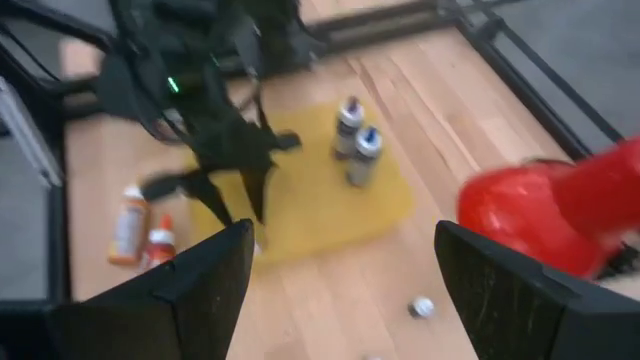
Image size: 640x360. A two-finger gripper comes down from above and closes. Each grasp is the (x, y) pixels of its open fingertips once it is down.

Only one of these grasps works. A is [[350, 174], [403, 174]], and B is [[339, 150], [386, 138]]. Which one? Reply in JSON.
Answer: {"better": "B", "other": "misses"}

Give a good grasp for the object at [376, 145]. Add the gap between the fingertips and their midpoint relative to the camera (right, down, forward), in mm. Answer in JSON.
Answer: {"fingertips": [[347, 147], [386, 158]], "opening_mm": 52, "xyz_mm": [62, -33, 417]}

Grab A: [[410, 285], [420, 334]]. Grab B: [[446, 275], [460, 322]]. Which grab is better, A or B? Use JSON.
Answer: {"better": "A", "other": "misses"}

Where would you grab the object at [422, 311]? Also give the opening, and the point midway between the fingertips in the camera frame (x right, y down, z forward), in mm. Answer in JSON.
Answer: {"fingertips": [[410, 292], [425, 325]], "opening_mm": 39, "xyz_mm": [116, 153, 379]}

